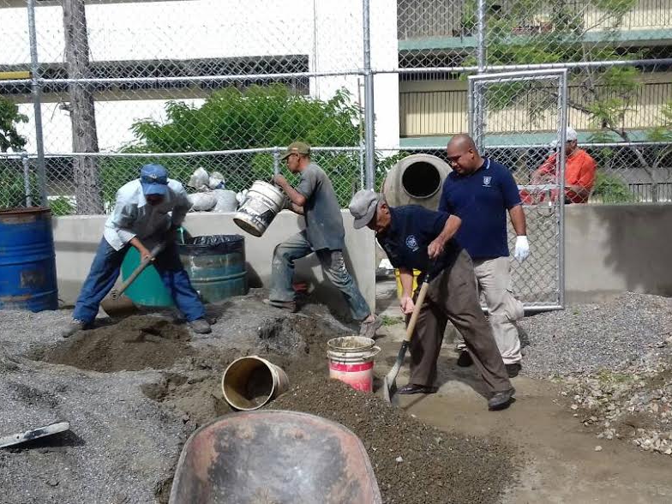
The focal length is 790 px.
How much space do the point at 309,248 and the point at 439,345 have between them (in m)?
2.18

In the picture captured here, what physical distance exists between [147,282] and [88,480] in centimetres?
395

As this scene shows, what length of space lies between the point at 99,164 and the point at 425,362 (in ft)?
17.2

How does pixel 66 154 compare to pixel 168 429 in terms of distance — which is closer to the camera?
pixel 168 429

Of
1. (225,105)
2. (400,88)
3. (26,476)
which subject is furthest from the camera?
(400,88)

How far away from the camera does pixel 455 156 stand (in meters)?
6.07

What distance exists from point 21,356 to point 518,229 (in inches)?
159

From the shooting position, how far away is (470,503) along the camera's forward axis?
4266 mm

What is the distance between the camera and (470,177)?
619 centimetres

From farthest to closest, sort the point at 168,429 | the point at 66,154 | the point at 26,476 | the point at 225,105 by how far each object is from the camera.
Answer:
the point at 225,105 > the point at 66,154 > the point at 168,429 > the point at 26,476

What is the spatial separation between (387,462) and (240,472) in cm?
116

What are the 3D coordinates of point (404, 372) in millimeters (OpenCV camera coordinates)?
(568, 1005, 6607)

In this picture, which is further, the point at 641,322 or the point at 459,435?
the point at 641,322

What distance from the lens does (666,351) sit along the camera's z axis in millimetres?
6435

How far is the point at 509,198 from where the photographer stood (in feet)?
20.0

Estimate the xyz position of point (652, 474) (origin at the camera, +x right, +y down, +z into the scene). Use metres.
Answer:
(1.84, 1.29, 4.64)

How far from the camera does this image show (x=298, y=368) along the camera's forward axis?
19.4 ft

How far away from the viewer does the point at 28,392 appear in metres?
4.78

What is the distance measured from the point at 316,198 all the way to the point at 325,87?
3.97m

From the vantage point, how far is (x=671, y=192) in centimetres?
917

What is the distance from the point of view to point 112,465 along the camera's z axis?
4.21 m

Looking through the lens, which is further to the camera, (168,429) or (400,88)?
(400,88)

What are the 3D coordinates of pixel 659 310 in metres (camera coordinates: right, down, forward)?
(2.95, 0.53, 7.26)
